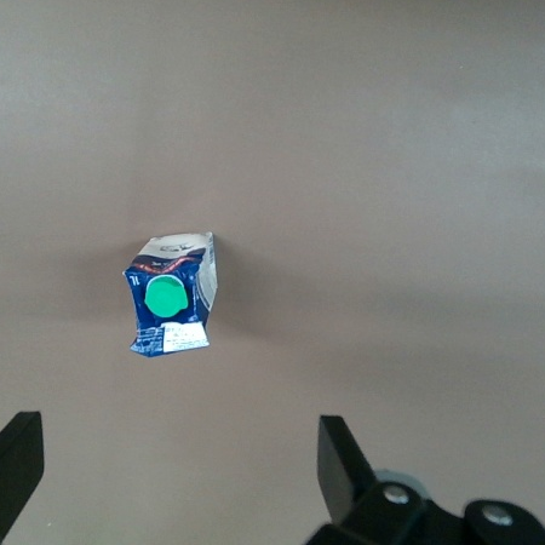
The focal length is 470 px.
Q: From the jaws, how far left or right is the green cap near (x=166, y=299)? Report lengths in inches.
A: 1.1 to the left
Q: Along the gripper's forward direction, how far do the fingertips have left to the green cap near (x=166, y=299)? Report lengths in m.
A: 0.215
